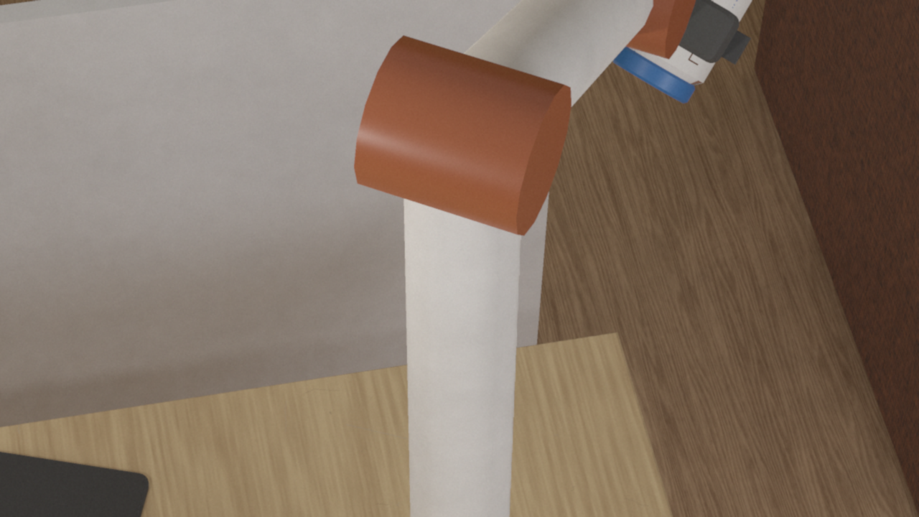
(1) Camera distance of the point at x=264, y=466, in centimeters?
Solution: About 212 cm from the camera.
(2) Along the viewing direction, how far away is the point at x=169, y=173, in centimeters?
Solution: I'd say 235 cm.
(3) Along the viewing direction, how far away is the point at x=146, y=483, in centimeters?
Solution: Close to 210 cm.
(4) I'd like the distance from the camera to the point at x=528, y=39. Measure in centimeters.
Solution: Maybe 143 cm.
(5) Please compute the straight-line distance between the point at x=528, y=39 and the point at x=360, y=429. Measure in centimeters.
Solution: Somewhere around 77 cm.
